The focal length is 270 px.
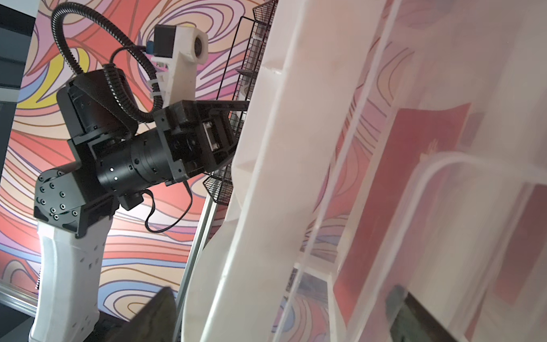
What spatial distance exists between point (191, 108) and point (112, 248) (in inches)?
25.30

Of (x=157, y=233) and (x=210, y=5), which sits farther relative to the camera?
(x=157, y=233)

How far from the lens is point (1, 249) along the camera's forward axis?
30.25 inches

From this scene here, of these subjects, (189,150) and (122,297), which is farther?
(122,297)

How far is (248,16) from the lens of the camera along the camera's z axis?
62.3 centimetres

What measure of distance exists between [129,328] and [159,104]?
0.259 metres

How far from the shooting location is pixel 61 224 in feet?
1.074

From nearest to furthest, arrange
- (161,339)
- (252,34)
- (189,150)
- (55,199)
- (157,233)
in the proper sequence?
1. (161,339)
2. (189,150)
3. (55,199)
4. (252,34)
5. (157,233)

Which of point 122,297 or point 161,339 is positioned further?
point 122,297

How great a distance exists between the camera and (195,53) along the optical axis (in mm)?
280

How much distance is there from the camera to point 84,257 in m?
0.357

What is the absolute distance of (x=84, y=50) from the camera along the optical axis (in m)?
0.666

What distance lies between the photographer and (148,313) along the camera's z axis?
8.1 cm

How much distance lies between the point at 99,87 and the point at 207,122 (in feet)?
0.388

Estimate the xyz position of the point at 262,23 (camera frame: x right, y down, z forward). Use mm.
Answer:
(-26, -310, 581)

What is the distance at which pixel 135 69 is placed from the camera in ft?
2.186

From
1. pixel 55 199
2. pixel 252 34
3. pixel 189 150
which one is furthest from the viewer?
pixel 252 34

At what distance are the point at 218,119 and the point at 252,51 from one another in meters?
0.378

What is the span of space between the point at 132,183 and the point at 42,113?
593mm

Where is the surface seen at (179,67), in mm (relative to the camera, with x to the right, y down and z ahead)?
(-97, -102, 277)

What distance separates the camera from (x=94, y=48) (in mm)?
664

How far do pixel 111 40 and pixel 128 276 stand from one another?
1.861 ft

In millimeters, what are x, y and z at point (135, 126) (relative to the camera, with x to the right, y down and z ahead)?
(-151, -47, 300)
